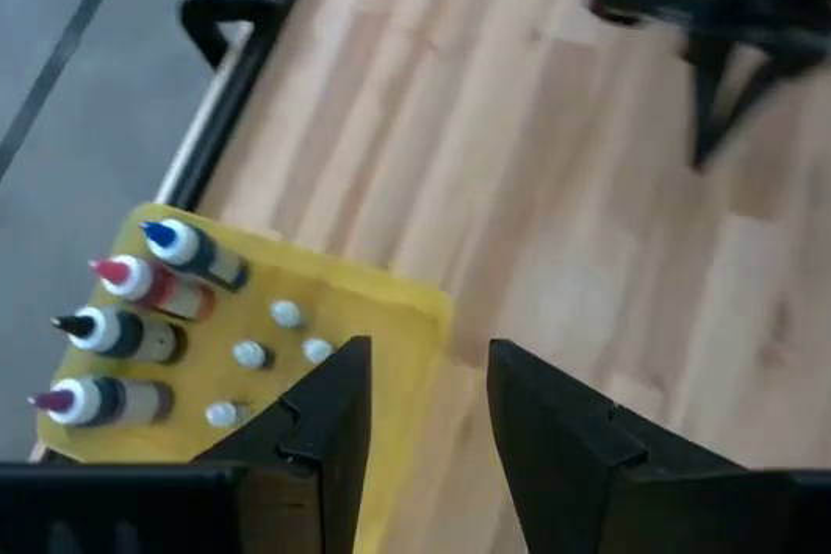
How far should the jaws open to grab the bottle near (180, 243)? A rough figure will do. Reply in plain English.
3 centimetres wide.
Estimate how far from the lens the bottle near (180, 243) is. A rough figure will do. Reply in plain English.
About 33 centimetres from the camera.
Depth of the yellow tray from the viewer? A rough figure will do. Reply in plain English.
The camera is 40 centimetres from the yellow tray.
